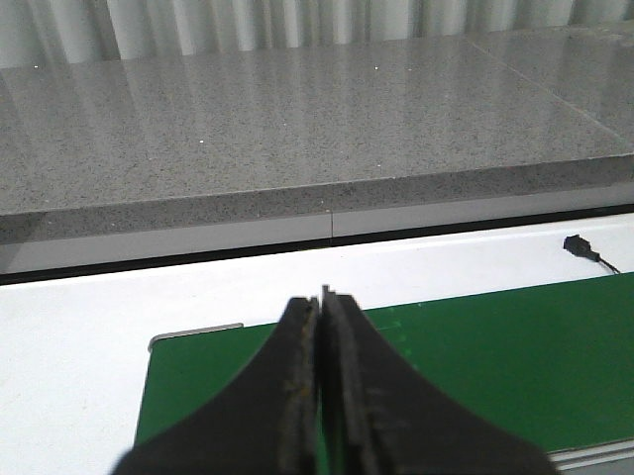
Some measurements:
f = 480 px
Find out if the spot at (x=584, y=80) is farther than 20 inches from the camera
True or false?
true
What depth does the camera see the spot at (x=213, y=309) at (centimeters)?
Somewhere near 54.2 centimeters.
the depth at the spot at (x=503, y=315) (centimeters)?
41.7 centimeters or so.
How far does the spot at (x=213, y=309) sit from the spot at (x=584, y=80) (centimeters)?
Estimated: 71.3 centimeters.
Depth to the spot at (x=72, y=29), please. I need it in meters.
I'd say 1.017 meters.
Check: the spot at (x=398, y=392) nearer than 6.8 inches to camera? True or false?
true
